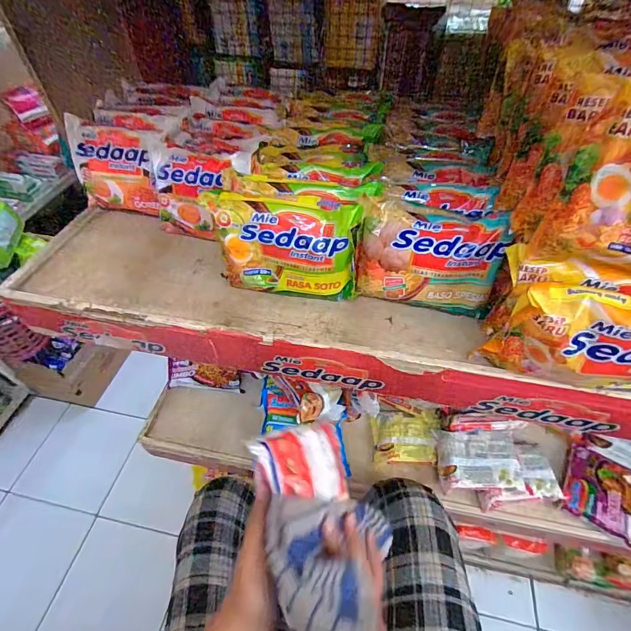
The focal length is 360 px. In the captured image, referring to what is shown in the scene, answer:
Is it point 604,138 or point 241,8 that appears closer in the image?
point 604,138

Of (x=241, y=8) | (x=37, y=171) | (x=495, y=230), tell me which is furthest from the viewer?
(x=37, y=171)

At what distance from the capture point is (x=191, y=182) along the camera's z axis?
1.309ft

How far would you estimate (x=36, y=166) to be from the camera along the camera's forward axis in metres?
1.331

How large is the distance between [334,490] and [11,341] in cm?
112.3

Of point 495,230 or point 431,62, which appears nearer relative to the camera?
point 495,230

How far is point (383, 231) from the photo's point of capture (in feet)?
1.070

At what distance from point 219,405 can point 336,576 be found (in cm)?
50.4

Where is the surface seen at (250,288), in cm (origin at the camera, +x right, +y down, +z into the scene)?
(-6.9, -2.8, 38.6)

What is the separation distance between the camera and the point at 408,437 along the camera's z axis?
0.664 metres

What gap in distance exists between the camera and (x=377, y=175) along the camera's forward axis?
1.200ft

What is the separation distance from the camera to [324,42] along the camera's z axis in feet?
1.722

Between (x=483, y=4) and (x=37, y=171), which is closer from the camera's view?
(x=483, y=4)

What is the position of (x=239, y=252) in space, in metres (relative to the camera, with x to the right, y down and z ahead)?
(-0.073, -0.061, 0.351)

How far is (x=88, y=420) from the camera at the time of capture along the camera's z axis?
4.117 feet

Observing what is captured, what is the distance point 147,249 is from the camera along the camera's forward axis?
0.448 m

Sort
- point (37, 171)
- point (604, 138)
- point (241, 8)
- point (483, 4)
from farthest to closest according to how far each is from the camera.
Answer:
point (37, 171) → point (241, 8) → point (483, 4) → point (604, 138)

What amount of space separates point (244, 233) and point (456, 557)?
1.668 ft

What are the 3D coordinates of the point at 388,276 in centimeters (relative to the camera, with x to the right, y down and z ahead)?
(6.9, -3.7, 34.6)

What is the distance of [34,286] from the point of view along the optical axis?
401 mm

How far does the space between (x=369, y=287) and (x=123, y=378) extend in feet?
4.458

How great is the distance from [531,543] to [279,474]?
31.91 inches

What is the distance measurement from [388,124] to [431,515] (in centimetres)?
51.8
